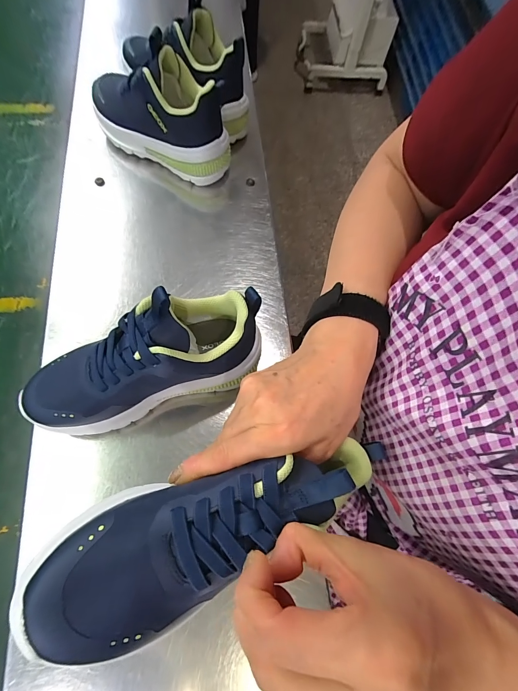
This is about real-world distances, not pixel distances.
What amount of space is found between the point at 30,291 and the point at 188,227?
0.210 metres

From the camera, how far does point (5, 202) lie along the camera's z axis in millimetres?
441

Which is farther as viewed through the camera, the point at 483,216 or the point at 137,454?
the point at 137,454

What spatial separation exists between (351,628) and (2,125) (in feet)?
2.319

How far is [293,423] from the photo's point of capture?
0.177 meters

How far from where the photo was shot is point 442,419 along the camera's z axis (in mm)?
190

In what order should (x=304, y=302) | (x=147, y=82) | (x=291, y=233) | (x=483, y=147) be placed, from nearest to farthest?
1. (x=483, y=147)
2. (x=147, y=82)
3. (x=304, y=302)
4. (x=291, y=233)

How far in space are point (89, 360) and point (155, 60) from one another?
0.334 m

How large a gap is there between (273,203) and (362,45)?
2.981 feet

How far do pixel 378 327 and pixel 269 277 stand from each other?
0.187 metres

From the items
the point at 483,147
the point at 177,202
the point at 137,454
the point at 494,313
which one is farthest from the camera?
the point at 177,202

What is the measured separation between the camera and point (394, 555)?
137mm

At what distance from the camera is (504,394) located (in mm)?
170

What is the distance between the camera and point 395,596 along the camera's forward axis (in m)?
0.112

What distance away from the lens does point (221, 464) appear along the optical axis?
0.591ft

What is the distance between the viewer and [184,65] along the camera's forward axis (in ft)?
1.296

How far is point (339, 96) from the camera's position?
186.2 centimetres

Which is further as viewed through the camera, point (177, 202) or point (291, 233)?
point (291, 233)

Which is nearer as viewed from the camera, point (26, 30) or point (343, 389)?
point (343, 389)

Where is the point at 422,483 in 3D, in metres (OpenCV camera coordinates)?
(0.114, 0.099, 0.206)

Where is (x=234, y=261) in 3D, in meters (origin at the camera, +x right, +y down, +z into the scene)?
(-0.031, -0.095, 0.394)

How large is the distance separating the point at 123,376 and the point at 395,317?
21.0cm

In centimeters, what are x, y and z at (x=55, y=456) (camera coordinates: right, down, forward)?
(-19.6, 11.0, 27.5)
